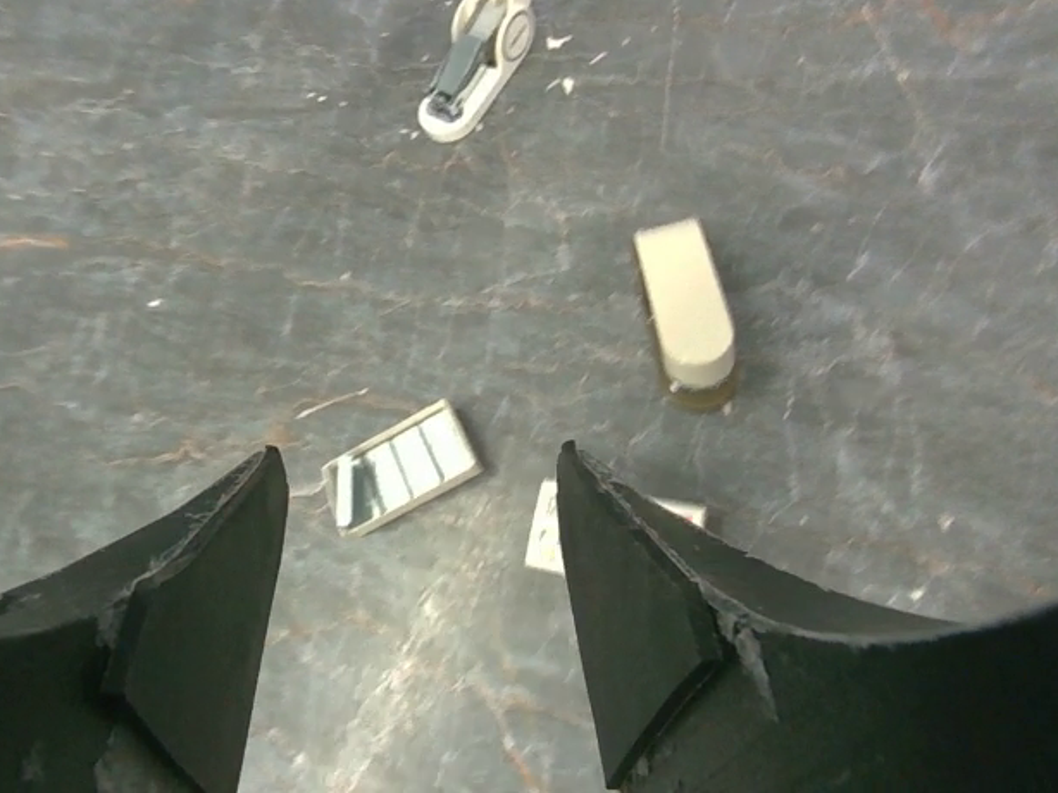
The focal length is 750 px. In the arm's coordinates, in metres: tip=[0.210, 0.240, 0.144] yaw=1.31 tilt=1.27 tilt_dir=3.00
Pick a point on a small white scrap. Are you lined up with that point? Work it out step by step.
Small white scrap: pixel (540, 561)
Going straight down, the gripper lands at: (540, 546)
Error right in the picture: about 0.000 m
Error up in the picture: about -0.004 m
Picture right, in the arm's axes = (cos(yaw), sin(yaw)) = (cos(1.31), sin(1.31)) = (0.258, 0.966)
Picture up, in the arm's axes = (-sin(yaw), cos(yaw)) = (-0.966, 0.258)
Move = error right * picture right + error up * picture up = 0.000 * (0.258, 0.966) + (-0.004) * (-0.966, 0.258) = (0.004, -0.001) m
Goal = tip + move = (0.210, 0.240) + (0.004, -0.001) = (0.214, 0.239) m
Distance to move = sqrt(0.004^2 + (-0.001)^2) = 0.004 m
Lined up (within 0.02 m)? 0.004 < 0.02, so yes
